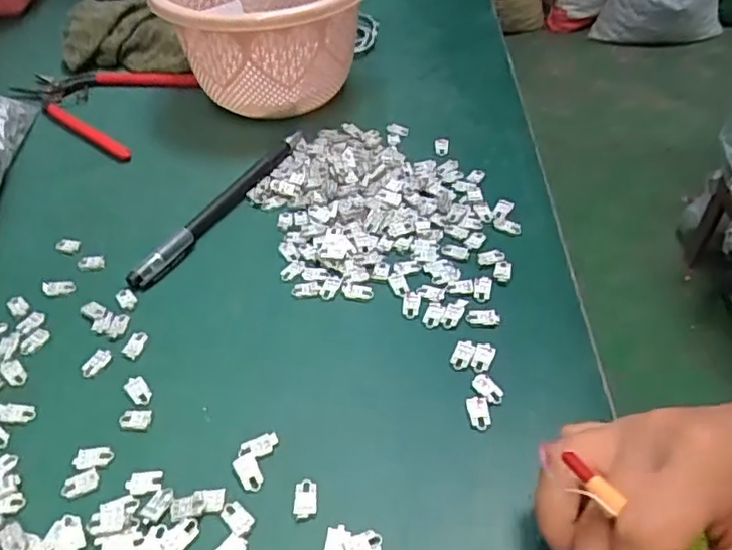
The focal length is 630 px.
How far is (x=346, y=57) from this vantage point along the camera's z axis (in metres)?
0.443

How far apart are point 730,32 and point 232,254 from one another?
2.526 meters

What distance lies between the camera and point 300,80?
0.416m

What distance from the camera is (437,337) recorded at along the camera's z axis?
301 millimetres

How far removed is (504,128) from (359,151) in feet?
0.334

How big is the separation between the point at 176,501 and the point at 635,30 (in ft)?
7.984

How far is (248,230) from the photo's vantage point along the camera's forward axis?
363 mm

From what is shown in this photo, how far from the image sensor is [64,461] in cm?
26.0

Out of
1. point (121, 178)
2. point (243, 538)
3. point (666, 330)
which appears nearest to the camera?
point (243, 538)

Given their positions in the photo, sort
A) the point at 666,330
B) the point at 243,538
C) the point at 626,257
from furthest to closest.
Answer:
the point at 626,257 > the point at 666,330 > the point at 243,538

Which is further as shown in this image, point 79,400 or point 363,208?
point 363,208

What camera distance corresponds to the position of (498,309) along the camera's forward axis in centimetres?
31.1

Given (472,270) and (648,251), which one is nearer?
(472,270)

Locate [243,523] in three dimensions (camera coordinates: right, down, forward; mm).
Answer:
(-47, 94, 239)

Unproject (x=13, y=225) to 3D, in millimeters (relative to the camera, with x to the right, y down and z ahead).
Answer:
(-212, -30, 370)

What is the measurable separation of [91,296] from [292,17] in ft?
0.642

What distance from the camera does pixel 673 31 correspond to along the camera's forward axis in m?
2.219

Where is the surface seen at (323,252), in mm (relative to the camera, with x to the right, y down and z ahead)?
(-23, -12, 337)

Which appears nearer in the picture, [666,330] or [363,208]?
[363,208]

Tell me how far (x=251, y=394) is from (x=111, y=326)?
0.281 feet

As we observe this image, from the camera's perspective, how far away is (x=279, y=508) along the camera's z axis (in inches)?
9.56

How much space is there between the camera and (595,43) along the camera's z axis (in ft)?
7.386

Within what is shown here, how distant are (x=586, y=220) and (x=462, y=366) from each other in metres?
1.313
